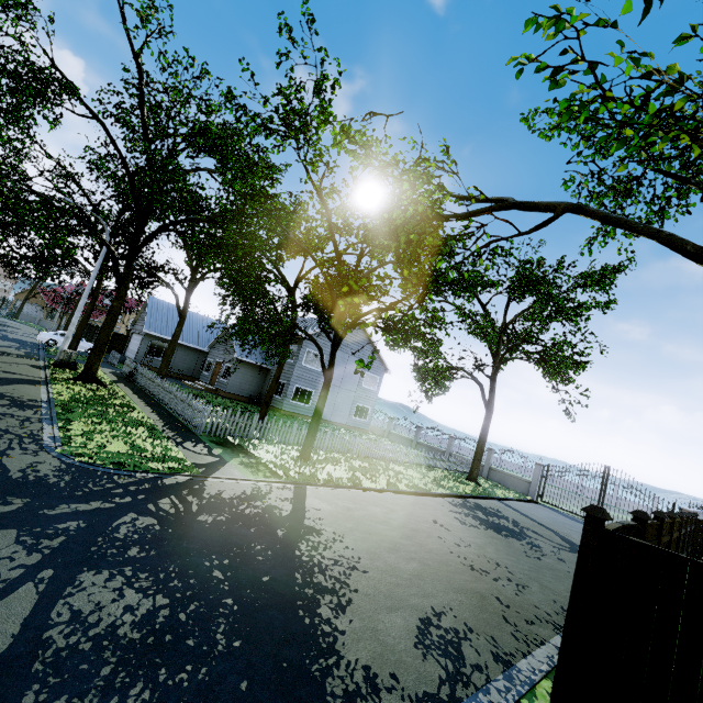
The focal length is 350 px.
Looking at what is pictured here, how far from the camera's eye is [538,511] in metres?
19.3

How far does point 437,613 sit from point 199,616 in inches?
143

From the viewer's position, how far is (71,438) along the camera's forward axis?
27.9 feet

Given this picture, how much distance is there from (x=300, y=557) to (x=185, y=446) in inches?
249

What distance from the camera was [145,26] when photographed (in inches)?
401

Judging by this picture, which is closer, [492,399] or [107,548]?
[107,548]

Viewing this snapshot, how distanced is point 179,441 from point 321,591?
779 centimetres

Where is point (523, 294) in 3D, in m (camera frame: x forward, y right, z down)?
(20.78, 10.16, -3.34)

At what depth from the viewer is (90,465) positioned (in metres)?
7.23

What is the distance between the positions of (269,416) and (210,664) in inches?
797

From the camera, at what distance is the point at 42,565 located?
13.1 ft

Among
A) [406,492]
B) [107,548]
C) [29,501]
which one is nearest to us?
[107,548]

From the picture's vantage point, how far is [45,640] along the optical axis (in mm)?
3102

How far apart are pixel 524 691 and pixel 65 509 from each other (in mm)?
6748

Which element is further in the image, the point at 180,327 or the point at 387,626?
the point at 180,327

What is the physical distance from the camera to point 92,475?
6.80 meters

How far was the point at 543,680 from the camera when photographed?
4.63 meters

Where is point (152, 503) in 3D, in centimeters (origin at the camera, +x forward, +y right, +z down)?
(635, -360, 275)

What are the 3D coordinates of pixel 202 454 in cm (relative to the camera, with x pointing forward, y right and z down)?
(1045, -442, 305)

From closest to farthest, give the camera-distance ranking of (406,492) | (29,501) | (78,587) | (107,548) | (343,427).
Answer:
(78,587), (107,548), (29,501), (406,492), (343,427)

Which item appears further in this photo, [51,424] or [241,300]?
[241,300]

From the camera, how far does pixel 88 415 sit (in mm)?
10984

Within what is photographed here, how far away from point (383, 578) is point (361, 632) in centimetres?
174
